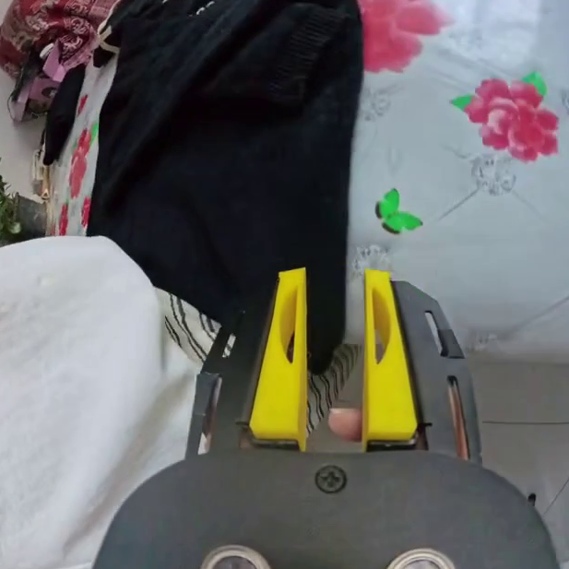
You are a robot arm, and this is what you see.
From the camera's viewpoint, the closer of the long sleeve located at [237, 132] and pixel [134, 139] is the long sleeve located at [237, 132].
Out of pixel [309, 52] and pixel [475, 275], closest to the camera is pixel [475, 275].
The camera depth at pixel [501, 243] is 14.2 cm.
Pixel [505, 125] sits 12.6 cm from the camera.
The distance separating pixel [505, 125] and the long sleeve located at [237, 132] is roughly 24.4 cm.
Pixel [528, 249] is at a depth of 13.1 cm.
From the lens, pixel [461, 263] is about 16.0 cm away.
